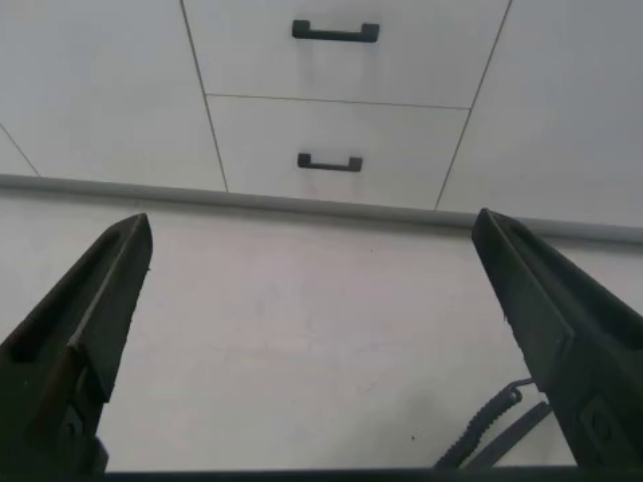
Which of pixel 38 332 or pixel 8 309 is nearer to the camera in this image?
pixel 38 332

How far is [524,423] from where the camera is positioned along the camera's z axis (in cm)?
66.9

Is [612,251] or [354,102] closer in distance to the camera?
[354,102]

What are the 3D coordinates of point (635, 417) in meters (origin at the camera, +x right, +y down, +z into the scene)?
(0.050, 0.028, 0.075)

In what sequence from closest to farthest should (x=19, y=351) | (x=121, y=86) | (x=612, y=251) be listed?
1. (x=19, y=351)
2. (x=121, y=86)
3. (x=612, y=251)

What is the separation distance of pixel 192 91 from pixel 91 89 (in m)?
0.152

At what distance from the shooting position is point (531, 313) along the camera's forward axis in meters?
0.103

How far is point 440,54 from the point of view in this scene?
1.782ft

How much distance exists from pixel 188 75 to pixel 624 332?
1.983ft

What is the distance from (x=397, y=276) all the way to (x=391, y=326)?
0.319 feet

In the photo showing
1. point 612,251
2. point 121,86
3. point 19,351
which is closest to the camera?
point 19,351

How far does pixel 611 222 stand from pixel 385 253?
14.77 inches

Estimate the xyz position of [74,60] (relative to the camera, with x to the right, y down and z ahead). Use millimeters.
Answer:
(-341, -249, 576)

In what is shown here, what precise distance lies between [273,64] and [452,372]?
0.536 meters

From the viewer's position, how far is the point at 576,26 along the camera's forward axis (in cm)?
50.8

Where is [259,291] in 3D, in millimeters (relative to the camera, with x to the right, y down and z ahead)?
(-115, 91, 786)

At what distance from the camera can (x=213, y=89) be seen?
603mm

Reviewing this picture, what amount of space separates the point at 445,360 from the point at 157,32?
640mm

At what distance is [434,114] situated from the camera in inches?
24.25

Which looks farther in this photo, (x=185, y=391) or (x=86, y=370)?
(x=185, y=391)

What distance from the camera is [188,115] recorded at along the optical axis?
0.643 meters

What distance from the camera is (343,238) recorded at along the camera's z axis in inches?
33.50

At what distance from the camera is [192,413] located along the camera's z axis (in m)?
0.669
